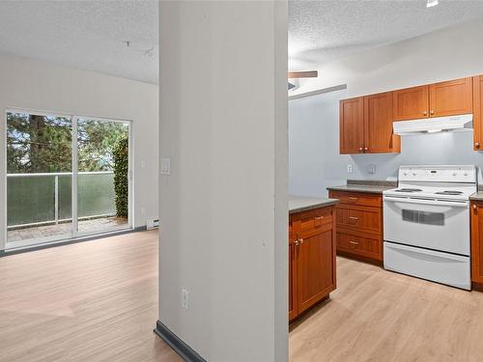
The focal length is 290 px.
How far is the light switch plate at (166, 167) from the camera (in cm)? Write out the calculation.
Endpoints: (166, 158), (166, 174)
Actual span ≈ 11.3 cm
Apparent span = 174 − 158 = 16 px
Distance = focal length × actual span ÷ apparent span = 290 × 11.3 ÷ 16 = 204.8 cm
